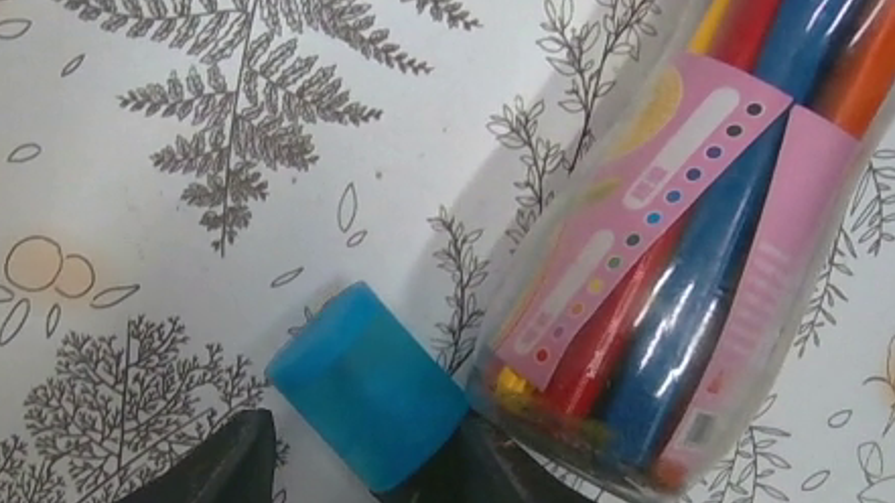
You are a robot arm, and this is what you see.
gripper approach distance the cap at (358, 378) = 0.006 meters
